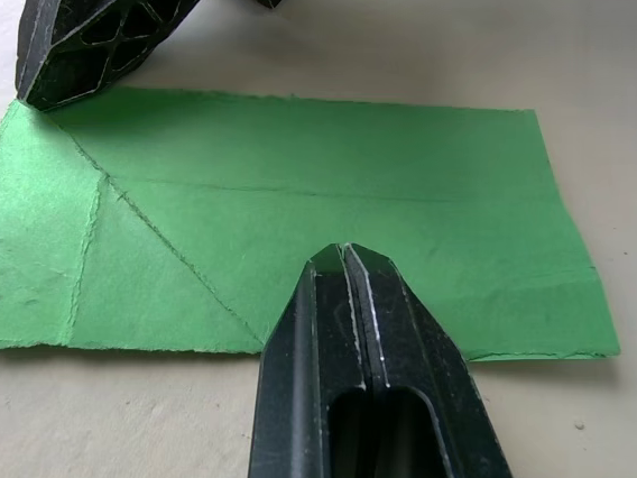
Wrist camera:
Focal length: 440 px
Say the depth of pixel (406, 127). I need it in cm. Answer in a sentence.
The depth of pixel (406, 127) is 12.0 cm.

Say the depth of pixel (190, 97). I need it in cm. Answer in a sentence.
The depth of pixel (190, 97) is 11.8 cm.

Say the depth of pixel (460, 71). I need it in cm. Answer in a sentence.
The depth of pixel (460, 71) is 13.4 cm.

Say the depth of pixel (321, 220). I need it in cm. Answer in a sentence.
The depth of pixel (321, 220) is 10.4 cm.

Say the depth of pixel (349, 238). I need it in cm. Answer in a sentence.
The depth of pixel (349, 238) is 10.2 cm.

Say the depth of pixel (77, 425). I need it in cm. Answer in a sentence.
The depth of pixel (77, 425) is 8.3 cm.

